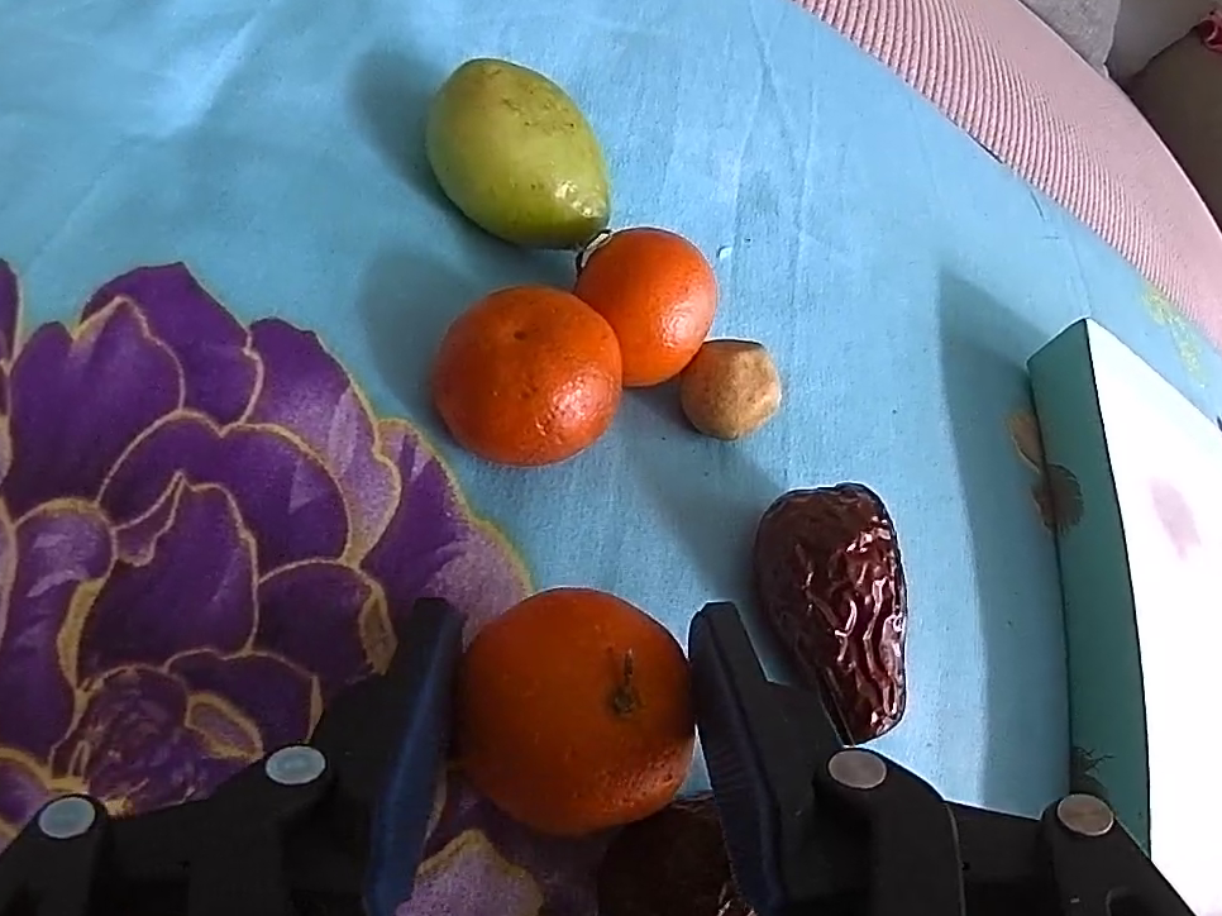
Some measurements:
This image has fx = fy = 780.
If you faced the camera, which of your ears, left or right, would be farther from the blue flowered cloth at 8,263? Left
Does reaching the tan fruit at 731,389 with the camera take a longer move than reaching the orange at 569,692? Yes
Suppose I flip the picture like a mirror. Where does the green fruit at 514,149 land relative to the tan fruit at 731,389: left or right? Right
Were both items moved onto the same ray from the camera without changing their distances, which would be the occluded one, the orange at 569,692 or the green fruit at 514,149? The green fruit
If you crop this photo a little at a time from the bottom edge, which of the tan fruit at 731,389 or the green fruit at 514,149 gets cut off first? The tan fruit
